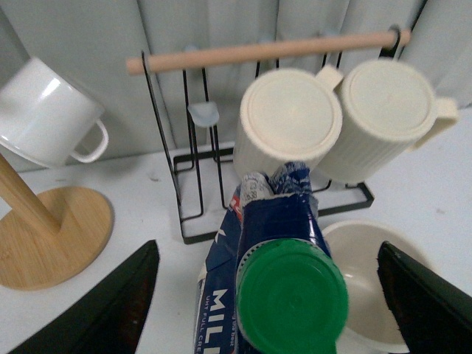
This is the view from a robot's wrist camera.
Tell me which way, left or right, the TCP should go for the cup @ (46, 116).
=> left
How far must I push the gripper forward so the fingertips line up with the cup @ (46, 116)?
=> 5.7 in
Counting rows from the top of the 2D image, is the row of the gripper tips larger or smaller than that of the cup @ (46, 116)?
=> larger
